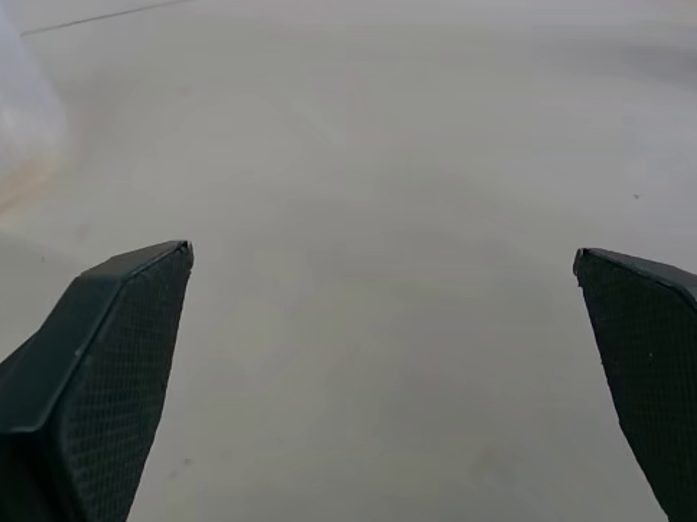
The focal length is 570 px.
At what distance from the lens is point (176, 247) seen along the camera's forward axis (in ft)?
0.316

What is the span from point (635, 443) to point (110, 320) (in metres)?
0.074

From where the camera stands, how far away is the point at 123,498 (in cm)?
7.2

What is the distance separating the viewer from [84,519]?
0.063 m

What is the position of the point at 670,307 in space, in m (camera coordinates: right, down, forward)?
(0.043, 0.006, 0.075)

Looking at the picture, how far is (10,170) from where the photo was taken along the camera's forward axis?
184 mm

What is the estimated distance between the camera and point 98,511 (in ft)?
0.216

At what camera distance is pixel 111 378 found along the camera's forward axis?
2.67 inches

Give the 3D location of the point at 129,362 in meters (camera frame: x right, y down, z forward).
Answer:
(-0.028, 0.013, 0.073)

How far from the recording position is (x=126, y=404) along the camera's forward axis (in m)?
0.072

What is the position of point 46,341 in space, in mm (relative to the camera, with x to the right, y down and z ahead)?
(-34, 9, 65)

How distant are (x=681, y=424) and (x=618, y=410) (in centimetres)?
1.6

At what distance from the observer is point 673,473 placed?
74 mm

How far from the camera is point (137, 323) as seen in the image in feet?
0.248
